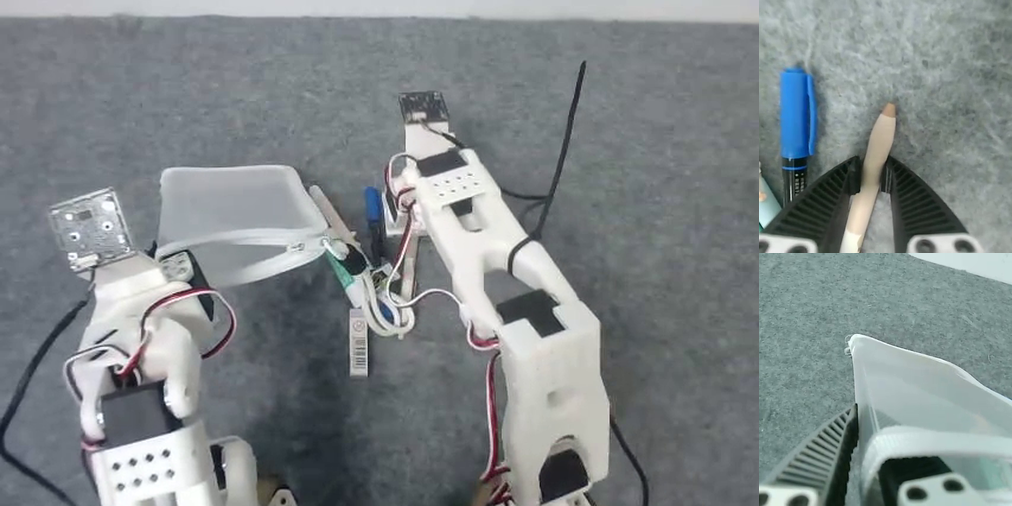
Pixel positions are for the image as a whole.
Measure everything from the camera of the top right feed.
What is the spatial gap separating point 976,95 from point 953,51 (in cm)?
2.3

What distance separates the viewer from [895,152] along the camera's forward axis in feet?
0.408

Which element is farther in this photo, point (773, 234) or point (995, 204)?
point (995, 204)

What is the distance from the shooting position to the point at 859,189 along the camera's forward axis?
126 mm

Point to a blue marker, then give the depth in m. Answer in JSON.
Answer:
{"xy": [796, 113], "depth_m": 0.113}

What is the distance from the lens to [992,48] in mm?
109

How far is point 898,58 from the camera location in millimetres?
113

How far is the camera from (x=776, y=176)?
13.2 centimetres

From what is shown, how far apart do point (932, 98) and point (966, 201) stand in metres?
0.058

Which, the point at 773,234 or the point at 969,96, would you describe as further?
the point at 969,96

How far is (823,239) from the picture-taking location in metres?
0.080

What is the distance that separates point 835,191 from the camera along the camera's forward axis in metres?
0.102

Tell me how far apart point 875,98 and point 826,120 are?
0.028m

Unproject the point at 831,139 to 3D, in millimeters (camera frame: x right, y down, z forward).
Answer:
(-29, 7, 125)

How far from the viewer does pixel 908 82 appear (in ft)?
0.378

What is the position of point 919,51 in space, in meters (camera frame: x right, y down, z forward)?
(0.016, -0.035, 0.111)

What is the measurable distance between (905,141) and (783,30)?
81mm

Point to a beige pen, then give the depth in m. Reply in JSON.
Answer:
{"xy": [879, 132], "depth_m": 0.116}
